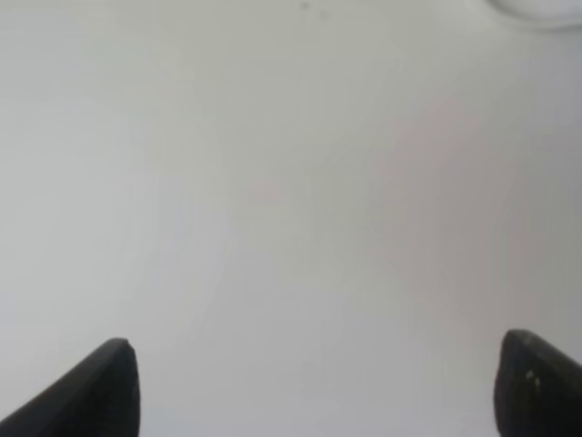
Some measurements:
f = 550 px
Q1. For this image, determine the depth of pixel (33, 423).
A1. 8.6 cm

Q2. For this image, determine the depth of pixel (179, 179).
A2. 24.5 cm

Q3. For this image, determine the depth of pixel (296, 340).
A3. 25.4 cm

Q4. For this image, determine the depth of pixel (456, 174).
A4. 24.1 cm

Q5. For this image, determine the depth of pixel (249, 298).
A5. 25.2 cm

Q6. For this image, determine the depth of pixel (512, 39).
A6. 23.3 cm

